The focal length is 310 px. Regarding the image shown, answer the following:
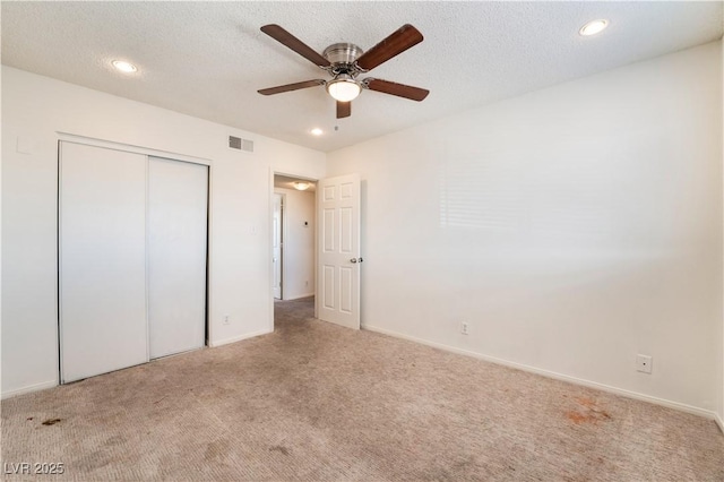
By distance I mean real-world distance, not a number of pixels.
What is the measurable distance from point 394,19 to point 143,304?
10.7ft

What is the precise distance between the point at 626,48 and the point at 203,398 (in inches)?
157

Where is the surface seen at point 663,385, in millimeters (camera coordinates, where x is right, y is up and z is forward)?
(2220, -1062, 2252)

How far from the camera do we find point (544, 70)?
7.97ft

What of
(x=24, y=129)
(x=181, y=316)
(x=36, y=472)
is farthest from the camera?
(x=181, y=316)

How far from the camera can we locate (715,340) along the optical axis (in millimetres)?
2088

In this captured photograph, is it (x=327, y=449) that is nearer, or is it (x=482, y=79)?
(x=327, y=449)

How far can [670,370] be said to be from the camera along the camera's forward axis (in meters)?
2.23

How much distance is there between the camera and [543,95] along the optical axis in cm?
274

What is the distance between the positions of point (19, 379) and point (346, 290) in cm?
311

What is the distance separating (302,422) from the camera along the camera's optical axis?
2.05 metres

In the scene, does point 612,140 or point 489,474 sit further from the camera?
point 612,140

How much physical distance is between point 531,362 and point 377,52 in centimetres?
287

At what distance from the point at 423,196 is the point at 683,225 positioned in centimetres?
216

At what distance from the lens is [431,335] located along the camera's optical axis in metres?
3.52

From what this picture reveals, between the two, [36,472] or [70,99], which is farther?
[70,99]

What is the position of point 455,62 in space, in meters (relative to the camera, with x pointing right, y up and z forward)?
(0.70, 1.34, 2.30)

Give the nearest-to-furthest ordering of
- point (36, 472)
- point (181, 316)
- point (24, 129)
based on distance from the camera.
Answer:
1. point (36, 472)
2. point (24, 129)
3. point (181, 316)

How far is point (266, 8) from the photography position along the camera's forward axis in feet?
5.82

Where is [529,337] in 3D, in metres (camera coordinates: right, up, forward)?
(1.56, -0.90, 2.84)

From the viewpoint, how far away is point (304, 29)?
6.35ft

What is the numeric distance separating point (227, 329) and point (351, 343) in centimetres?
146

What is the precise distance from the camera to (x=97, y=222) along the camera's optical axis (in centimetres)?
275
